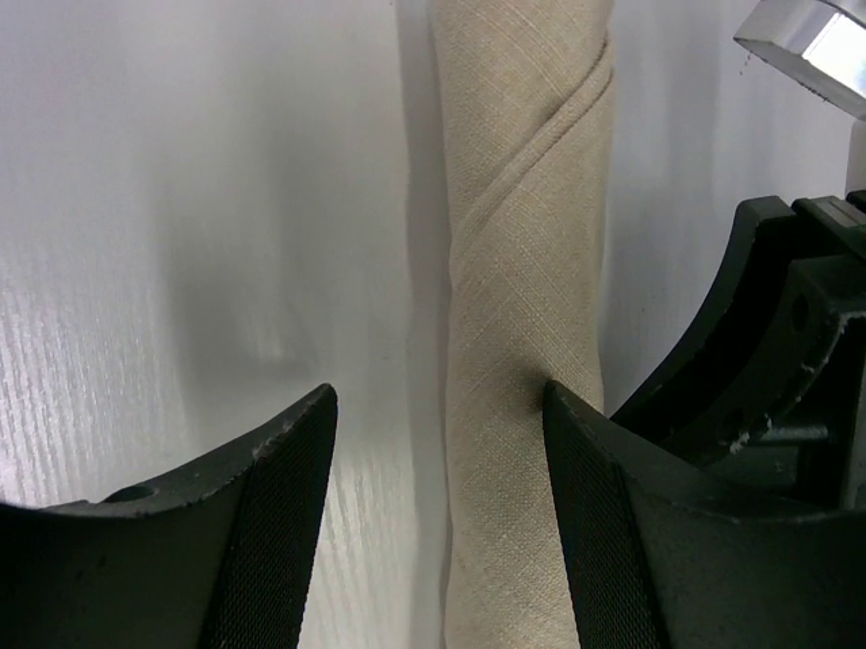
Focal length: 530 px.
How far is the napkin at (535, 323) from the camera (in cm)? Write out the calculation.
Physical size ~ 4.4 cm
Endpoints: (449, 325), (597, 322)
Apparent size = sqrt((597 - 449)**2 + (325 - 322)**2) = 148 px
Depth = focal length * physical size / apparent size = 530 * 4.4 / 148 = 15.8 cm
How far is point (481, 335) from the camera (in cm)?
15.3
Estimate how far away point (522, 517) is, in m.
0.160
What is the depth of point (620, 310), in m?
0.206
